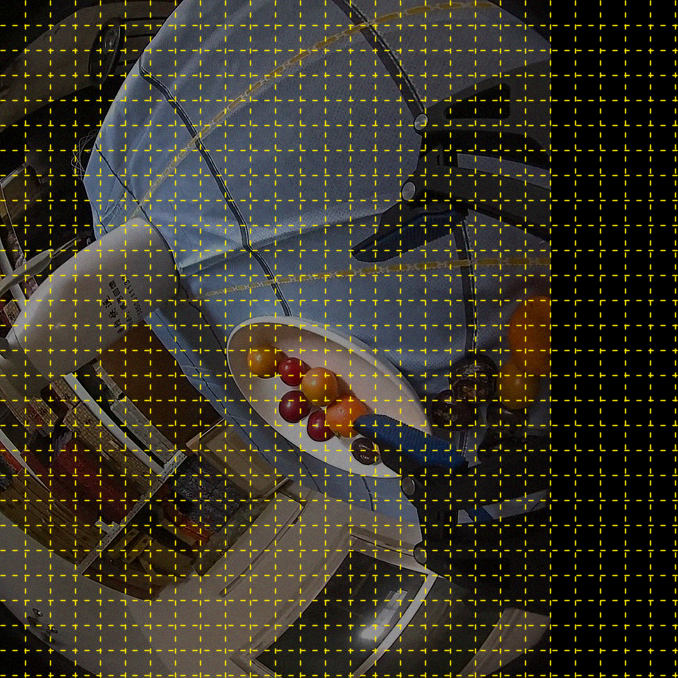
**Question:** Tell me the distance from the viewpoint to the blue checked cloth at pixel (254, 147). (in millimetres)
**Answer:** 153 millimetres.

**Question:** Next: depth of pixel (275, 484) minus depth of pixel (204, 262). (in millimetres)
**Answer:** 1159 millimetres.

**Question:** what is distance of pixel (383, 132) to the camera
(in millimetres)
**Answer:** 105 millimetres.

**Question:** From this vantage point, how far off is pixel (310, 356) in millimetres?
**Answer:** 265 millimetres.

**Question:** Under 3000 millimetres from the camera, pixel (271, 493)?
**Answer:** Yep.

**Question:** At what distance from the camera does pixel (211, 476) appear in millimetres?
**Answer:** 1315 millimetres.

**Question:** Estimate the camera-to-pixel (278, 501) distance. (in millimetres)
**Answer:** 1418 millimetres.

